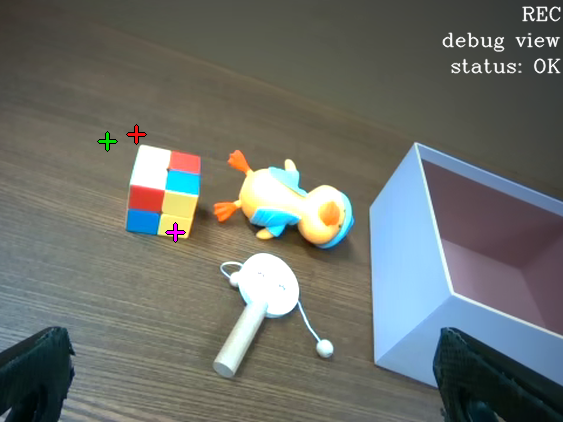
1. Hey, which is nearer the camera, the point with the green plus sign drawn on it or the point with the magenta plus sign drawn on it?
the point with the magenta plus sign drawn on it
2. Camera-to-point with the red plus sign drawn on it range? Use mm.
385mm
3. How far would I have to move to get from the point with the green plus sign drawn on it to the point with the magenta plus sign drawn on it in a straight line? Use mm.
136mm
